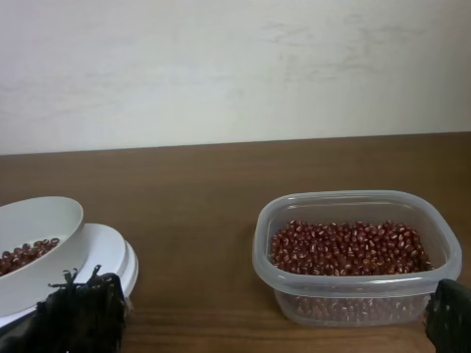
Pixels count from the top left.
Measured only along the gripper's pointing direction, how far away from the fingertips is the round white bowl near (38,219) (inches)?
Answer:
7.9 inches
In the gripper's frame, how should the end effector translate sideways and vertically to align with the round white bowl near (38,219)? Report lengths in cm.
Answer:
left 24.8 centimeters, then down 10.2 centimeters
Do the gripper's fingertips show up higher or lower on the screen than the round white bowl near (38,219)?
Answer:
lower
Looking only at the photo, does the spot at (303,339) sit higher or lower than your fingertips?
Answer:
lower
